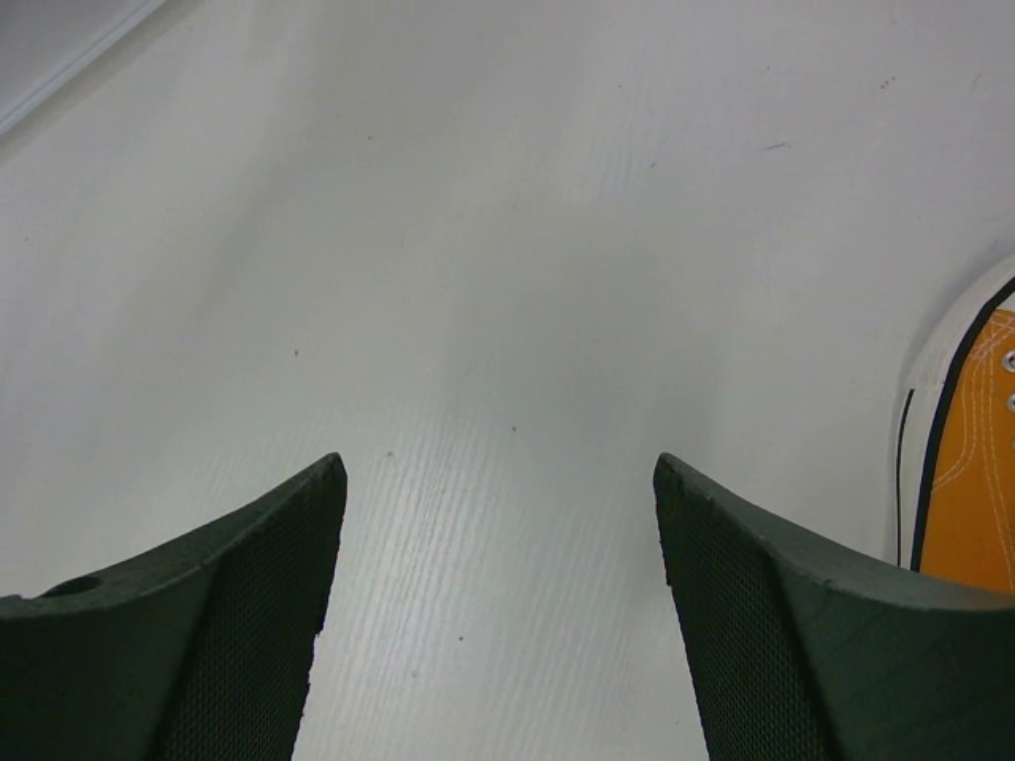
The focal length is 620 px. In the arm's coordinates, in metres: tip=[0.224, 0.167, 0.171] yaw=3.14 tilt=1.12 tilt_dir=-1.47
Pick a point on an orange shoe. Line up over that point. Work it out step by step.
Orange shoe: pixel (971, 476)
Where the gripper would land: (572, 503)
Error right in the picture ≈ 0.159 m
Error up in the picture ≈ 0.003 m
Picture right, in the arm's axes = (cos(yaw), sin(yaw)) = (cos(3.14), sin(3.14)) = (-1.000, 0.002)
Picture up, in the arm's axes = (-sin(yaw), cos(yaw)) = (-0.002, -1.000)
Move = error right × picture right + error up × picture up = 0.159 × (-1.000, 0.002) + 0.003 × (-0.002, -1.000) = (-0.159, -0.003) m
Target = tip + move = (0.224, 0.167) + (-0.159, -0.003) = (0.065, 0.164) m
Length of the move = √((-0.159)² + (-0.003)²) = 0.159 m
Lined up before moving (within 0.02 m)? 0.159 ≥ 0.02, so no
